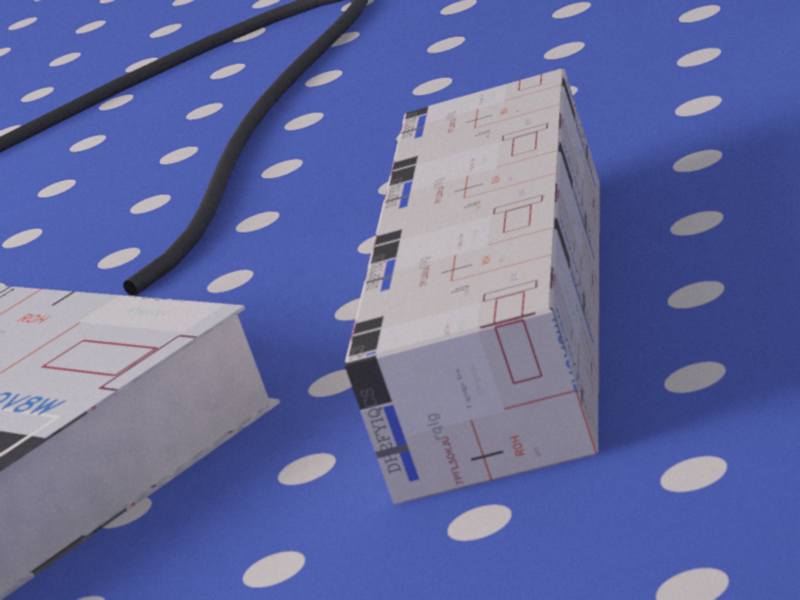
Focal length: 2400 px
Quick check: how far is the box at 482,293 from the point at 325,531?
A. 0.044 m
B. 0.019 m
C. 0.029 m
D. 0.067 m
D.

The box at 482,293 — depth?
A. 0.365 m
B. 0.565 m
B.

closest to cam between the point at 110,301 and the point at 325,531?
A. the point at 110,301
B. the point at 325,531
B.

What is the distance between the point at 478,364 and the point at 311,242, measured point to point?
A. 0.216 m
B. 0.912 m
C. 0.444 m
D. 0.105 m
A.

